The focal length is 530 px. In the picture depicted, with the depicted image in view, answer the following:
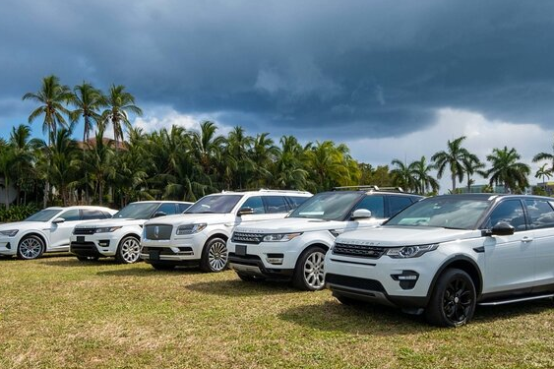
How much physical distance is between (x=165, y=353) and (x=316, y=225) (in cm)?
422

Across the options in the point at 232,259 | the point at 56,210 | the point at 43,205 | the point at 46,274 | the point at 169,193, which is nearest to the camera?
the point at 232,259

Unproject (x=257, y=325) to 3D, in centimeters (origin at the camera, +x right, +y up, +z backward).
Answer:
(-23, -163, -615)

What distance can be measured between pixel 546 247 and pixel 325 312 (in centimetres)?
310

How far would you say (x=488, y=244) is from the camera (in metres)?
6.55

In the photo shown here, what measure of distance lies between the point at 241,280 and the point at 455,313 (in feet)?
14.7

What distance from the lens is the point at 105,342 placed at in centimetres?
540

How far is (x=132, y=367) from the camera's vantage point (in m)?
4.65

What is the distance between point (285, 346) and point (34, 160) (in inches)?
2069

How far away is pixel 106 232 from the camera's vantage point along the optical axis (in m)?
13.0

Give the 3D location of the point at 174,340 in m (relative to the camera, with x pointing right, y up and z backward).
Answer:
(-1.06, -1.62, -5.47)

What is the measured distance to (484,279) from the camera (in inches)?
254

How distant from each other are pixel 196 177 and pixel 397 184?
40.3m

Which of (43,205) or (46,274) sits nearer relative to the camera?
(46,274)

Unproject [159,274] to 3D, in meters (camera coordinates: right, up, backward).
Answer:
(-2.42, -1.85, -10.93)

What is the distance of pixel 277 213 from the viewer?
11759 mm

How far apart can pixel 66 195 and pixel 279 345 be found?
45.4 meters

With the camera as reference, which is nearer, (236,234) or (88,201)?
(236,234)

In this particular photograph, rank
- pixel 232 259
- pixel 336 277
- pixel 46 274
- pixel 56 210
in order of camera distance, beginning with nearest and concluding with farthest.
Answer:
pixel 336 277 < pixel 232 259 < pixel 46 274 < pixel 56 210

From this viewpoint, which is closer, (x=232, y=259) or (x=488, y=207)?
(x=488, y=207)

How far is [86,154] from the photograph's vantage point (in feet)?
149

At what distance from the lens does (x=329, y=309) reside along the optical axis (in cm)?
705

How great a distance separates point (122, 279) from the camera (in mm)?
9964
